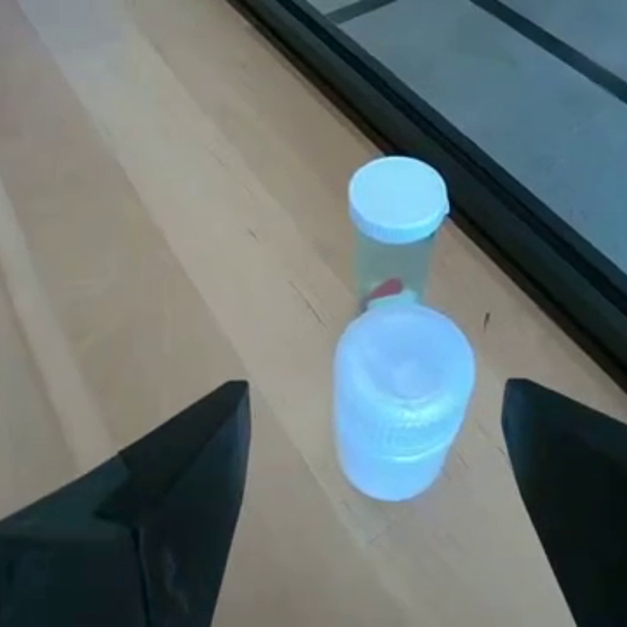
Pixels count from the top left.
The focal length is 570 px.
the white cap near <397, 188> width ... 2.6 centimetres
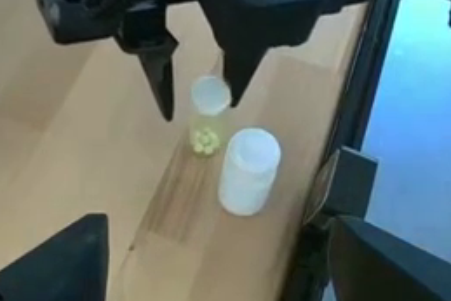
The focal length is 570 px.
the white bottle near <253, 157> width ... 3.1 centimetres
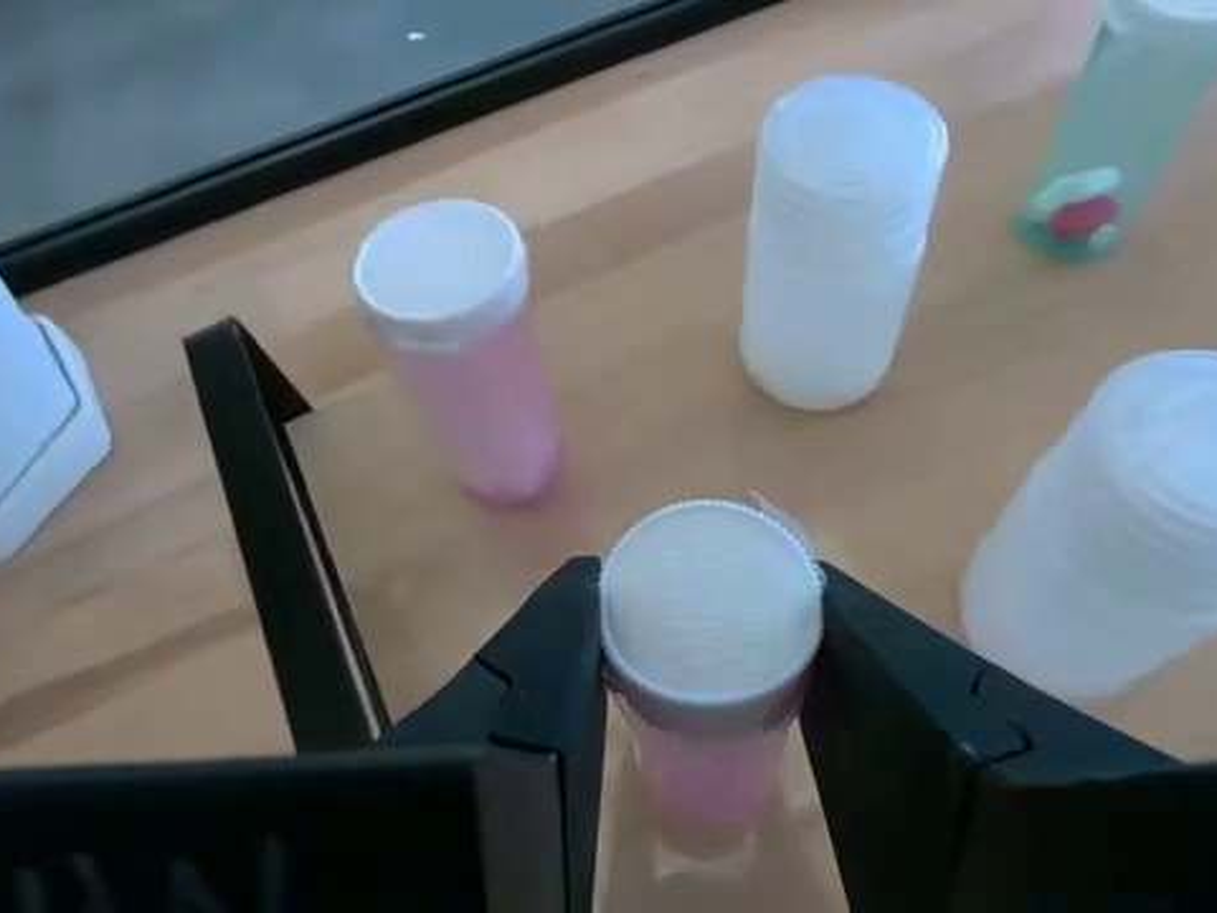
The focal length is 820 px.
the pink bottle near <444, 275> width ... 2.3 centimetres
